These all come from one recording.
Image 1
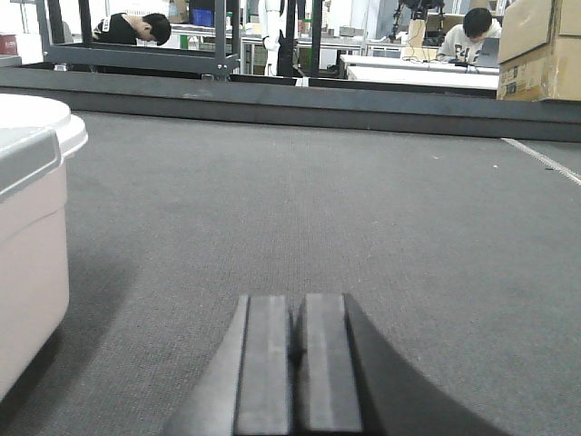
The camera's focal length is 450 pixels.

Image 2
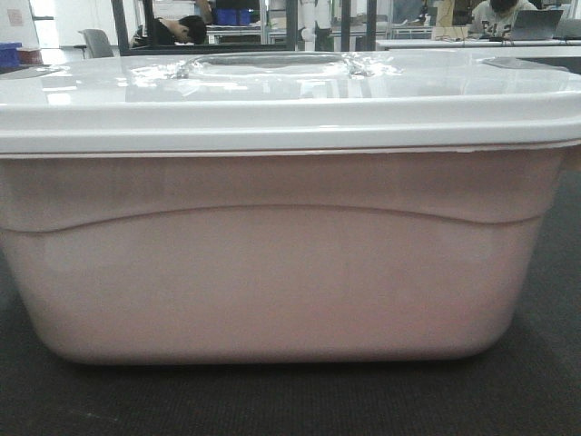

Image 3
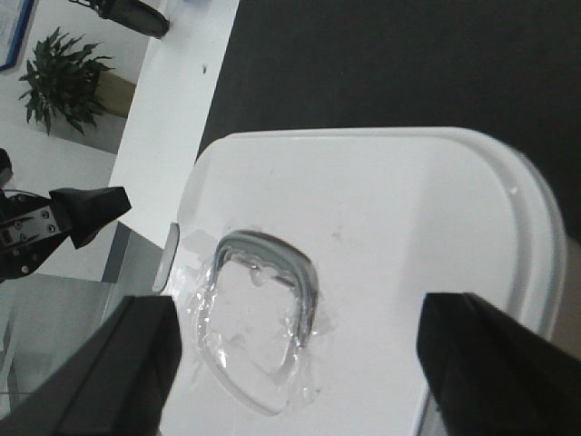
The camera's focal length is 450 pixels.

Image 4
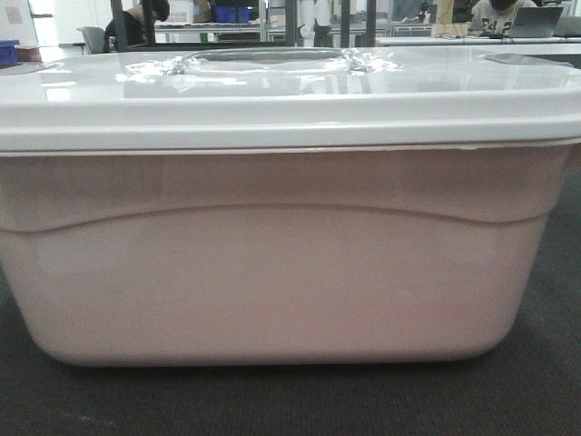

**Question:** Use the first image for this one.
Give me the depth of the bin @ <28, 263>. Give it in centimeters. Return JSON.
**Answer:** {"estimate_cm": 26.3}

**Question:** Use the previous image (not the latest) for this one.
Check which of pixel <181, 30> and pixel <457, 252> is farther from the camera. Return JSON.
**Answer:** {"estimate": "pixel <181, 30>"}

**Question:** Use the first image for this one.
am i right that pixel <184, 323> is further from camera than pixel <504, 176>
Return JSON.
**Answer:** {"estimate": false}

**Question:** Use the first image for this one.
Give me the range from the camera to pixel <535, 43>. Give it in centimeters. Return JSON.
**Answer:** {"estimate_cm": 95.6}

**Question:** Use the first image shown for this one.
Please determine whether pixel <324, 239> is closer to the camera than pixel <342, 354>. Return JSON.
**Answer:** {"estimate": false}

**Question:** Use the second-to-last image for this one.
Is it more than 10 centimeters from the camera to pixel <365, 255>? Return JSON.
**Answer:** {"estimate": true}

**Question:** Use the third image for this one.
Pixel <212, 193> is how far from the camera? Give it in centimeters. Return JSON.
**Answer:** {"estimate_cm": 36.3}

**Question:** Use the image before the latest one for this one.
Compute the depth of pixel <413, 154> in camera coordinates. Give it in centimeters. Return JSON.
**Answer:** {"estimate_cm": 20.4}

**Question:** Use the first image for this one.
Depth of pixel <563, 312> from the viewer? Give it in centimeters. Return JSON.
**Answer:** {"estimate_cm": 37.5}

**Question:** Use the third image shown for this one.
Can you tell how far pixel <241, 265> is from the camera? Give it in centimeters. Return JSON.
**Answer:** {"estimate_cm": 30.3}

